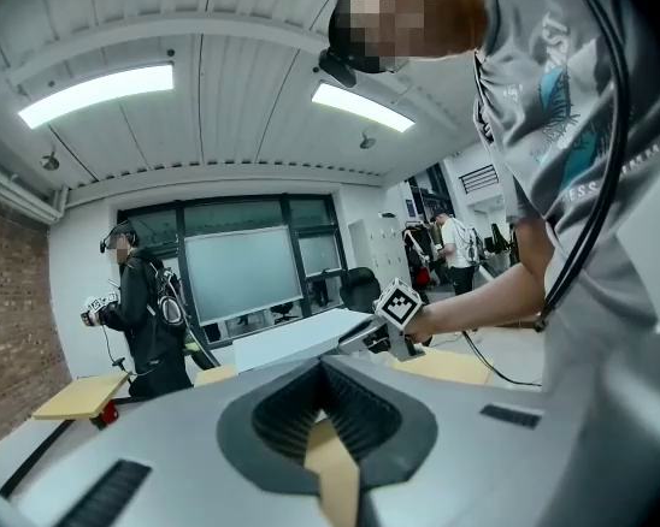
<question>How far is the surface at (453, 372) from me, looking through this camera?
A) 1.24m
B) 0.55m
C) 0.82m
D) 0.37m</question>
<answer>B</answer>
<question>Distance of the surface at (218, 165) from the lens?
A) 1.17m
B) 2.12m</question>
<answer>B</answer>
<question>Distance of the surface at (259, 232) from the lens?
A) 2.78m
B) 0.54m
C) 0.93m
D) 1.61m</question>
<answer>A</answer>
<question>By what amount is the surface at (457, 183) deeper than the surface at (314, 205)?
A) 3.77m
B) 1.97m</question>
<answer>B</answer>
